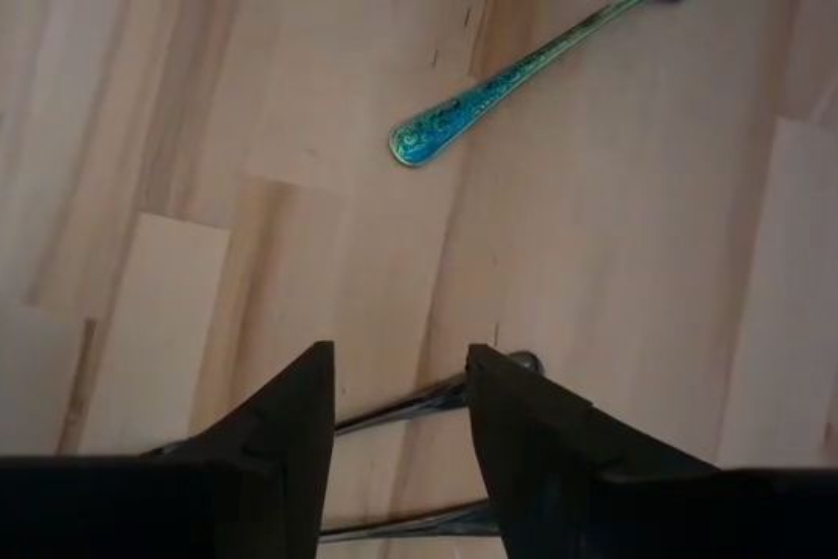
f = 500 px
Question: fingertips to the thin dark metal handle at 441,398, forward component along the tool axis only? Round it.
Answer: roughly 4 inches

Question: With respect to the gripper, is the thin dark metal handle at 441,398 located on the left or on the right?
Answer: right

